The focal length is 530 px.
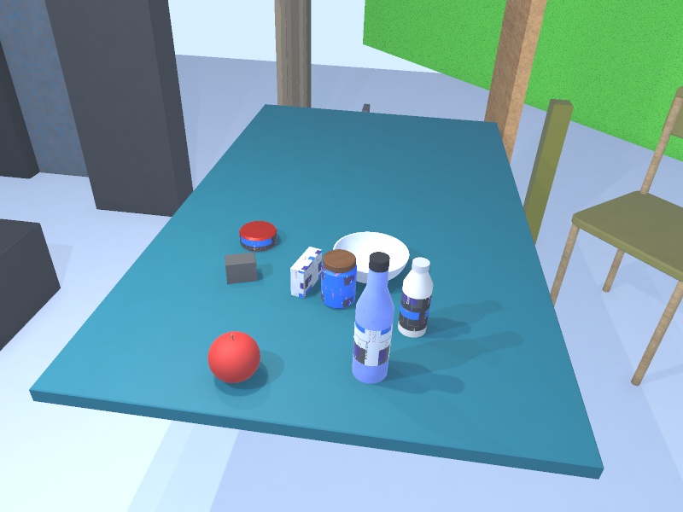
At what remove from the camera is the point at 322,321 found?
100.8 cm

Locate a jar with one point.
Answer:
[338, 278]

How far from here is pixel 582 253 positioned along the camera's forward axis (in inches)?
97.98

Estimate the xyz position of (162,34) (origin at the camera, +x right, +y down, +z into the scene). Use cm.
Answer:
(-75.3, -93.2, 224.5)

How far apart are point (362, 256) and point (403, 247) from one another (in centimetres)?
9.6

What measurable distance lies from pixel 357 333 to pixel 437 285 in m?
0.332

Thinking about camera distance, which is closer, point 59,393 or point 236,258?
point 59,393

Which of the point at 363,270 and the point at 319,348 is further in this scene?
the point at 363,270

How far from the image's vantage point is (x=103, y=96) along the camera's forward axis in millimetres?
2338

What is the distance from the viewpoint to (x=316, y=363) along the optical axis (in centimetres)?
91.6

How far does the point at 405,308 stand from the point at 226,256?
38.6 centimetres

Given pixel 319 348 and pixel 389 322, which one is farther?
pixel 319 348

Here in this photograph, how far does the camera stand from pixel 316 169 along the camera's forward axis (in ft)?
5.176

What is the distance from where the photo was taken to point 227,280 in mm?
1088

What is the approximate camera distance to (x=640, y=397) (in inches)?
69.37

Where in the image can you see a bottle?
(416,299)

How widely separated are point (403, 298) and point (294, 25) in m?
2.031

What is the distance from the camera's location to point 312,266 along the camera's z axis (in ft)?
3.504

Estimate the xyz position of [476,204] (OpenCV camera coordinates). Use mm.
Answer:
(362, -138, 1427)

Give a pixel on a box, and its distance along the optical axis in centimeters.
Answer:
(306, 272), 104.0 centimeters
